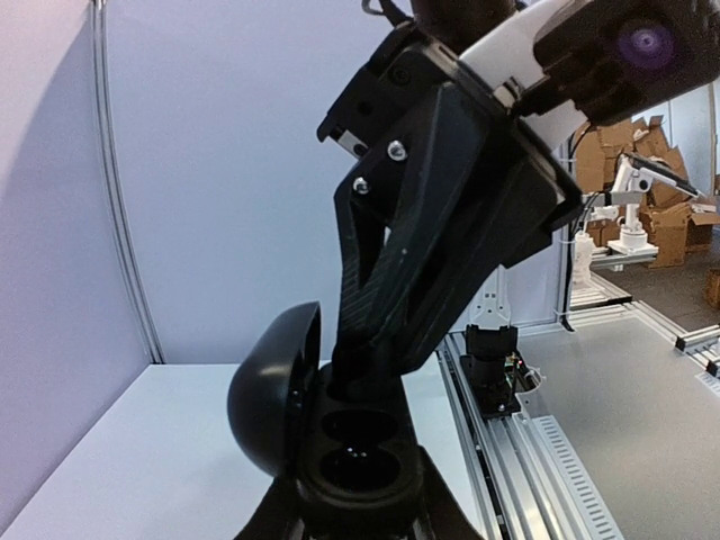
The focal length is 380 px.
Operator: Guess how far the black oval plastic charging case at (354,461) is from the lens. Reply in plain English.
Robot: Approximately 6.7 centimeters.
Operator: Estimate the camera's range to point (484,507). Reply in plain English.
Robot: Roughly 40.0 centimeters.
Operator: Length of the straight line joining point (59,437) and the black oval plastic charging case at (354,461)? Reply in plain English.
Robot: Roughly 77.6 centimeters.
Operator: Need the camera-distance difference: point (287,124) minus point (596,18). Reply in plain English.
Robot: Just about 67.3 centimeters.
Operator: Tell me the distance from the viewpoint to point (267,113). Reply in plain English.
Robot: Maybe 73.9 centimeters.
Operator: In this picture, how far from the camera is point (577,347)? Reply in plain English.
Robot: Roughly 71.8 centimeters.
Operator: Distance between point (267,113) and point (403,111) please
Reply in plain English.
Robot: Best guess: 68.2 centimeters.
